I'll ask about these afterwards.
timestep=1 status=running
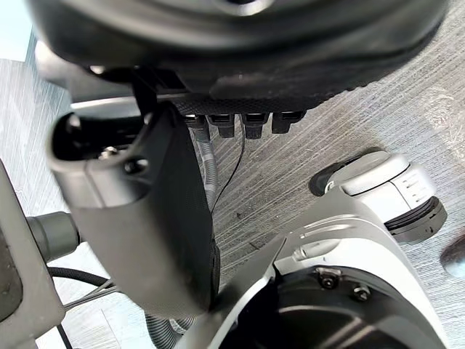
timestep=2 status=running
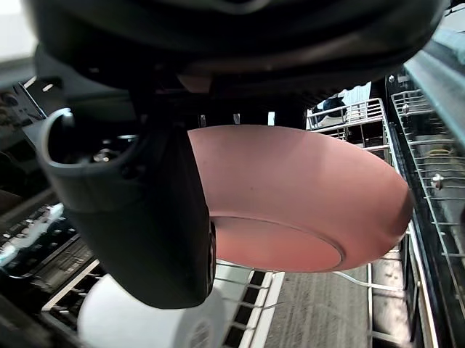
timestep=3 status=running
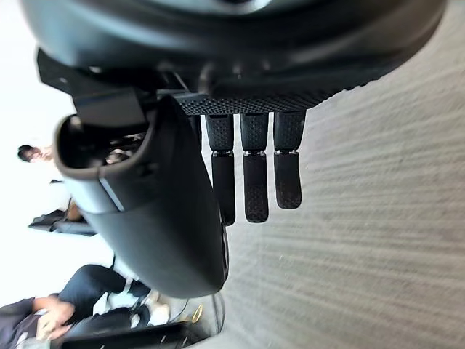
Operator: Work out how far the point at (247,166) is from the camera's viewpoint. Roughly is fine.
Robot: 146 millimetres
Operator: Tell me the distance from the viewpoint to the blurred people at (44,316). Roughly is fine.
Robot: 1121 millimetres
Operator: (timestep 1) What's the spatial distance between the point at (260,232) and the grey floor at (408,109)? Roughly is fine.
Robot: 528 millimetres
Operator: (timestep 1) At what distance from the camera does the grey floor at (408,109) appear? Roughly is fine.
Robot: 491 millimetres
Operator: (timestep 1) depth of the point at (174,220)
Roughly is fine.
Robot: 55 millimetres
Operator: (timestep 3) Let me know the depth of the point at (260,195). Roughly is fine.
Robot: 144 millimetres
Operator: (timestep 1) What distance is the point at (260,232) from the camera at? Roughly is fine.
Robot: 748 millimetres
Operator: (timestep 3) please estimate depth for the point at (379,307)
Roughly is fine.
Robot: 496 millimetres
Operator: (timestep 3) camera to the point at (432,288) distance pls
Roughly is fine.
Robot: 429 millimetres
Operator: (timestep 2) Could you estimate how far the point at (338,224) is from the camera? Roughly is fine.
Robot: 103 millimetres
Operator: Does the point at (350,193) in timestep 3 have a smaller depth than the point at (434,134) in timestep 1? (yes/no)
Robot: no
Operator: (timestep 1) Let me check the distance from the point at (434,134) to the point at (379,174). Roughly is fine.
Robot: 315 millimetres
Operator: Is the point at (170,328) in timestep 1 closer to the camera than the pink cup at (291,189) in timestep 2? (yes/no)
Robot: no
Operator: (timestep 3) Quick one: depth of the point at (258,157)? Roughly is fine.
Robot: 144 millimetres
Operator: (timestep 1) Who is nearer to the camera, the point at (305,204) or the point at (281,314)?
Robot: the point at (281,314)
